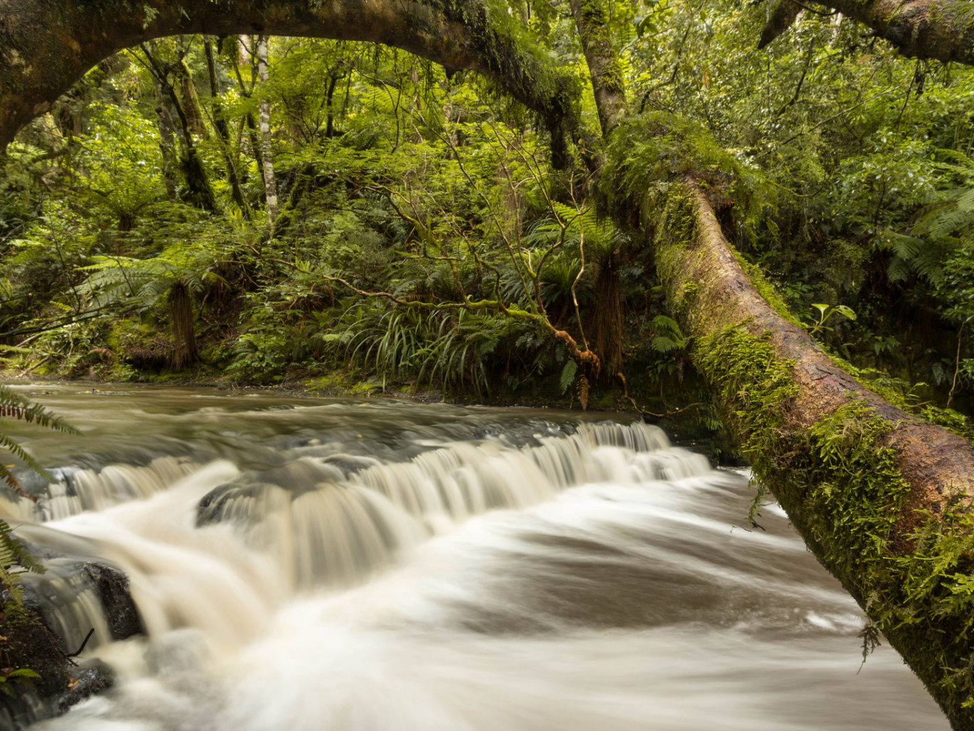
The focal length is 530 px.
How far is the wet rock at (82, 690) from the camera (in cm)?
202.7
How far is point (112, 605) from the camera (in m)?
2.301
